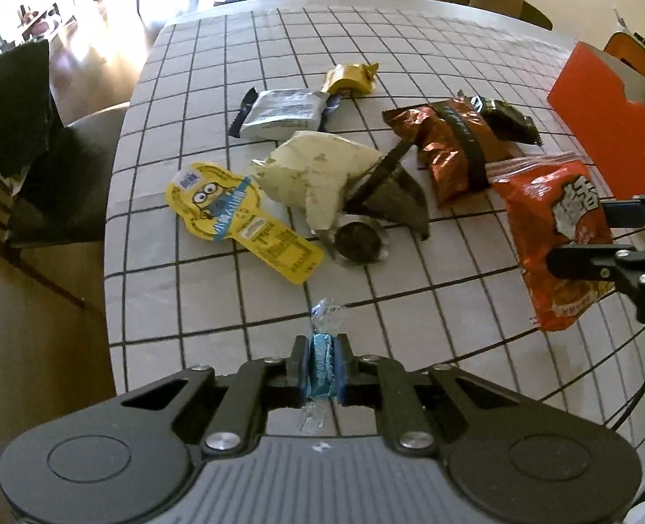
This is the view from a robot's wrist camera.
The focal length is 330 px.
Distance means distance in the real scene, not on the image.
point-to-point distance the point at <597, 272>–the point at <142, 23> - 3324 mm
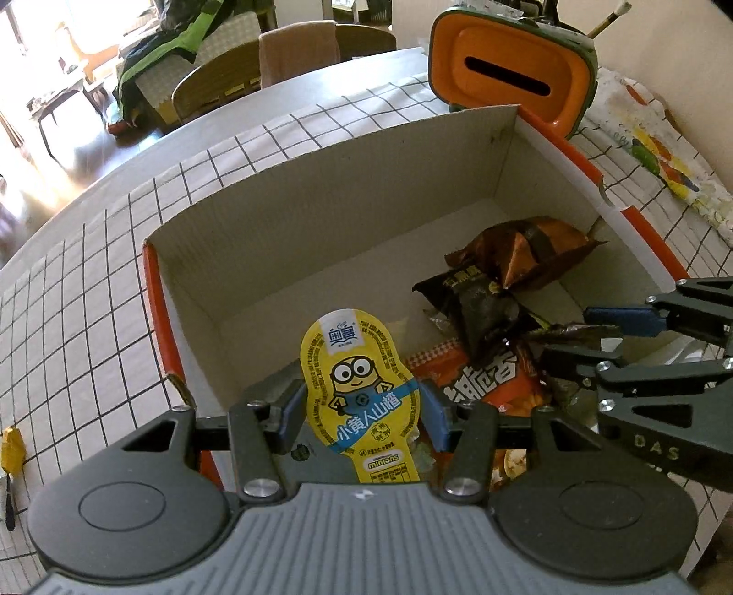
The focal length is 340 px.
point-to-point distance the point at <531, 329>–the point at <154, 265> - 221 mm
